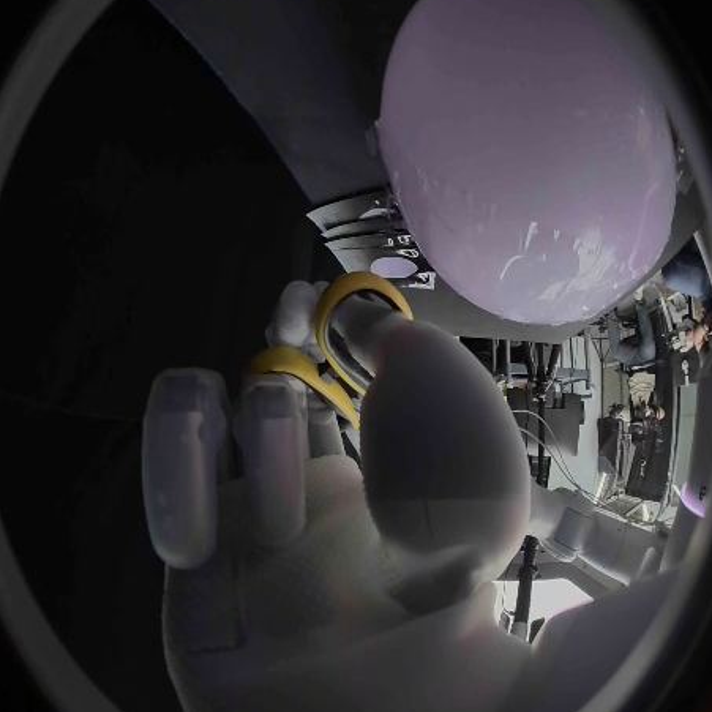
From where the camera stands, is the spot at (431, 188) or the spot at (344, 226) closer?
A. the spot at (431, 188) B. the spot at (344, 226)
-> A
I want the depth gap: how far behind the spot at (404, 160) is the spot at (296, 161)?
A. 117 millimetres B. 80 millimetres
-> A
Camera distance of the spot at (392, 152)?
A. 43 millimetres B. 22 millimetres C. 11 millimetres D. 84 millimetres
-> D
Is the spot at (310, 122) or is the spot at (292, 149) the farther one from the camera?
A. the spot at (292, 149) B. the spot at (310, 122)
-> A
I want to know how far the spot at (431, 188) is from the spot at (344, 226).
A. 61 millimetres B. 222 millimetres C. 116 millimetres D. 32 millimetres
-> B
